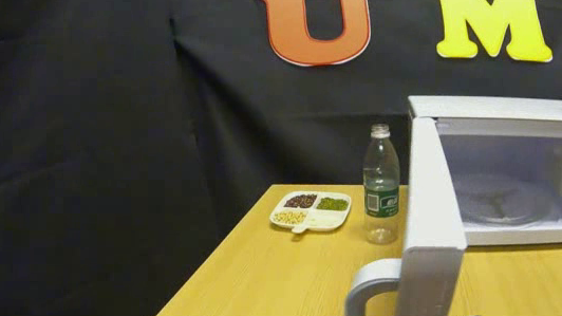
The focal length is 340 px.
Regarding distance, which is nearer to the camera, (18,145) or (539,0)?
(18,145)

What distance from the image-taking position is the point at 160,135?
2.787ft

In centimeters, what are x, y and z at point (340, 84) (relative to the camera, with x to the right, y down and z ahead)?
(15.4, -22.3, 86.1)

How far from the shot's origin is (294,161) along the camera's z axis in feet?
3.050

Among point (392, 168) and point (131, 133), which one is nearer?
point (392, 168)

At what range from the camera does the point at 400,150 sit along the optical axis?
85.9 cm

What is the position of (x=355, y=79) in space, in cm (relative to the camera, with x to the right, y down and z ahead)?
(19.2, -23.7, 85.3)

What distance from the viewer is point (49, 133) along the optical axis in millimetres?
631

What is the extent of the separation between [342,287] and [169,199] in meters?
0.588

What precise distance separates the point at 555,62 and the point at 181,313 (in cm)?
112.0

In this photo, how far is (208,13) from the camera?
86.4 centimetres

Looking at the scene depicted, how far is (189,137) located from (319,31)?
0.482m

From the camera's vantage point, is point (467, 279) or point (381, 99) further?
point (381, 99)

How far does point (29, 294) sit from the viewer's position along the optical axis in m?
0.573

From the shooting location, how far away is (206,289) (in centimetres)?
47.3

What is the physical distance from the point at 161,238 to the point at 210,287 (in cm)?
44.8

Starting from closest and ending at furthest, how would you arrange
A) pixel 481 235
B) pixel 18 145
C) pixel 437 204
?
pixel 437 204 < pixel 481 235 < pixel 18 145

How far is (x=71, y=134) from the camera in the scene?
672 mm

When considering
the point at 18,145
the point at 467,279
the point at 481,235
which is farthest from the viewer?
the point at 18,145

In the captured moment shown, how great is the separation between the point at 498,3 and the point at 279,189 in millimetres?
864

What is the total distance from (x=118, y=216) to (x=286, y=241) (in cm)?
45.6

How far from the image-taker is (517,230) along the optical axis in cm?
44.9

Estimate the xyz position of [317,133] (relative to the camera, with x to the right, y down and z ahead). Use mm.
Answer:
(97, -75, 897)
